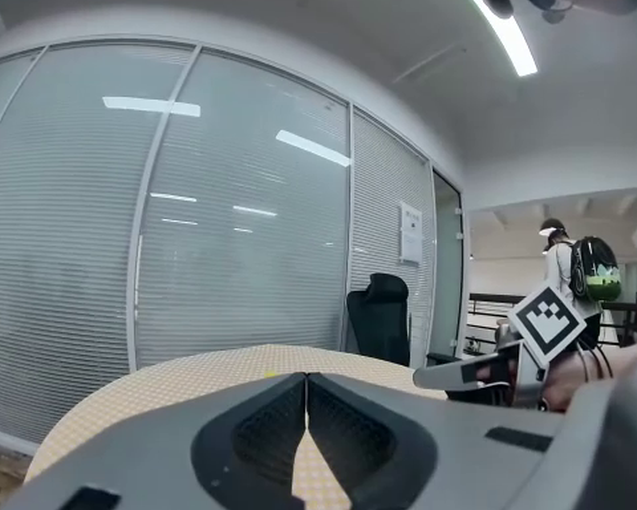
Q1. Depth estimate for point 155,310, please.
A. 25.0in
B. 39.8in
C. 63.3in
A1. A

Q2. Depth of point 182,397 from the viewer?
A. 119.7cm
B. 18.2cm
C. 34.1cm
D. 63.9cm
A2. C

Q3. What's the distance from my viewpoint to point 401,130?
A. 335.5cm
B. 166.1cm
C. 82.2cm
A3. B

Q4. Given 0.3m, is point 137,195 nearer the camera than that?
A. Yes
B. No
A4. B

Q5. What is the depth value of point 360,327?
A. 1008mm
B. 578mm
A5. A

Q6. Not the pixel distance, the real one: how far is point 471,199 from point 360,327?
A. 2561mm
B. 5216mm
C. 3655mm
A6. A

